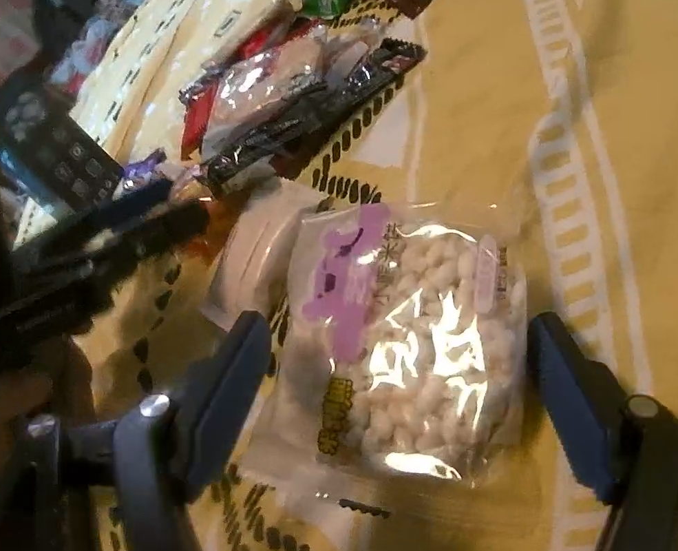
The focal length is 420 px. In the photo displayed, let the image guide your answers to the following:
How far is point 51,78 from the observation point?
1622 mm

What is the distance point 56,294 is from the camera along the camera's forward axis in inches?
5.79

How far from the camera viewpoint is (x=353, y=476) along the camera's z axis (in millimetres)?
122

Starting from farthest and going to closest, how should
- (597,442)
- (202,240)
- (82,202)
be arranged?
(82,202), (202,240), (597,442)

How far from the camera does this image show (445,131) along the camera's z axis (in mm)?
152

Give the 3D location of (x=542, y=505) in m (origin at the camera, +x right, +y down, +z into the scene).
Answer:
(0.048, 0.060, 0.087)

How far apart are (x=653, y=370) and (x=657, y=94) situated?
0.285 feet

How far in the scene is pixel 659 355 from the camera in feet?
0.265

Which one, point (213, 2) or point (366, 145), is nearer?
point (366, 145)

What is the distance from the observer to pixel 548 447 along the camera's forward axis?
0.302 ft

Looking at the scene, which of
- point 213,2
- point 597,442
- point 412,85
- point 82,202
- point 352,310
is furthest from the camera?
point 213,2

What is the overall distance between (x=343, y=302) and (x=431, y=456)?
5.2cm

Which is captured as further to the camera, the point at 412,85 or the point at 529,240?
the point at 412,85

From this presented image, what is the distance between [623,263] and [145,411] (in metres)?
0.121

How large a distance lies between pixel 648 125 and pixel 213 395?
0.140m

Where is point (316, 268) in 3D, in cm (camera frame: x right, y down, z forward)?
(-0.7, -0.2, 13.8)

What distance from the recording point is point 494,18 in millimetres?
156

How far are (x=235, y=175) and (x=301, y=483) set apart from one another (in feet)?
0.469

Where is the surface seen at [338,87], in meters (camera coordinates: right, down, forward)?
(-0.002, -0.094, 0.198)

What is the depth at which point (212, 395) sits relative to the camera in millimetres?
86

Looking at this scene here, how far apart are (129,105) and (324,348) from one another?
22.28 inches

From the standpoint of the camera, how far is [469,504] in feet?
0.324
